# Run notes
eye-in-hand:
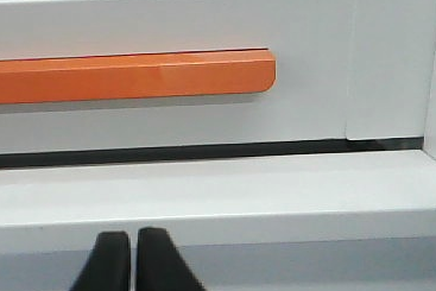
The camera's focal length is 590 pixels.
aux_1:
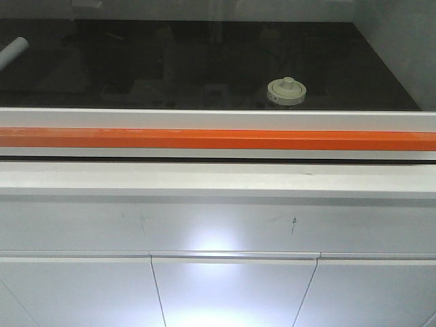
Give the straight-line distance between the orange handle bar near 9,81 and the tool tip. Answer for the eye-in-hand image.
about 278 mm

